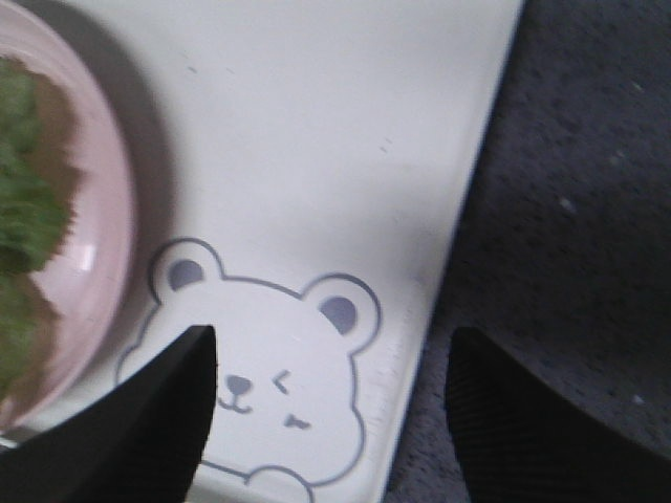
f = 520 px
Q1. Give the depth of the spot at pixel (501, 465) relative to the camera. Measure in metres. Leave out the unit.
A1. 0.090

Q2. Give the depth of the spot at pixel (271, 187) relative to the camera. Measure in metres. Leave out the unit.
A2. 0.217

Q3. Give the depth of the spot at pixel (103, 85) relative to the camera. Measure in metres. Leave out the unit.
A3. 0.231

